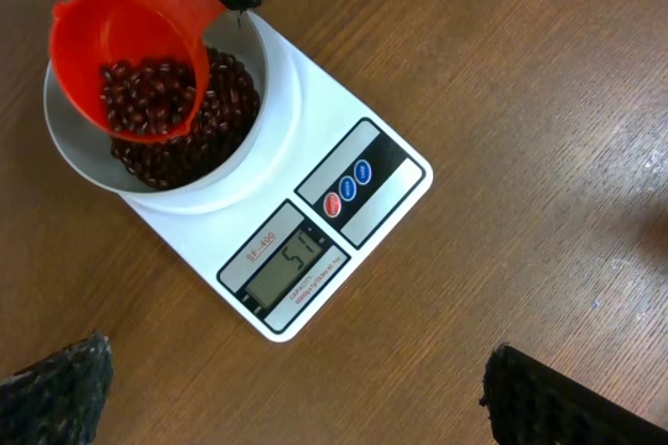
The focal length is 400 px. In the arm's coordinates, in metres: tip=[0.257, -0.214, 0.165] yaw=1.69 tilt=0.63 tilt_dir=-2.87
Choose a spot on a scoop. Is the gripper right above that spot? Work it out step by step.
Scoop: at (108, 31)
Going straight down, the gripper lands at: (330, 318)
Error right in the image ≈ -0.082 m
Error up in the image ≈ 0.116 m
Image right, in the arm's axes = (cos(yaw), sin(yaw)) = (cos(1.69), sin(1.69)) = (-0.119, 0.993)
Image up, in the arm's axes = (-sin(yaw), cos(yaw)) = (-0.993, -0.119)
Move = error right × image right + error up × image up = -0.082 × (-0.119, 0.993) + 0.116 × (-0.993, -0.119) = (-0.105, -0.095) m
Goal = tip + move = (0.257, -0.214) + (-0.105, -0.095) = (0.152, -0.309) m
Distance to move = √((-0.105)² + (-0.095)²) = 0.142 m
Lined up (within 0.02 m)? 0.142 ≥ 0.02, so no
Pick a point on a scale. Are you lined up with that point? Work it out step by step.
Scale: at (275, 226)
Going straight down, the gripper lands at: (330, 318)
Error right in the image ≈ -0.034 m
Error up in the image ≈ 0.057 m
Image right, in the arm's axes = (cos(yaw), sin(yaw)) = (cos(1.69), sin(1.69)) = (-0.119, 0.993)
Image up, in the arm's axes = (-sin(yaw), cos(yaw)) = (-0.993, -0.119)
Move = error right × image right + error up × image up = -0.034 × (-0.119, 0.993) + 0.057 × (-0.993, -0.119) = (-0.053, -0.041) m
Goal = tip + move = (0.257, -0.214) + (-0.053, -0.041) = (0.204, -0.255) m
Distance to move = √((-0.053)² + (-0.041)²) = 0.067 m
Lined up (within 0.02 m)? 0.067 ≥ 0.02, so no
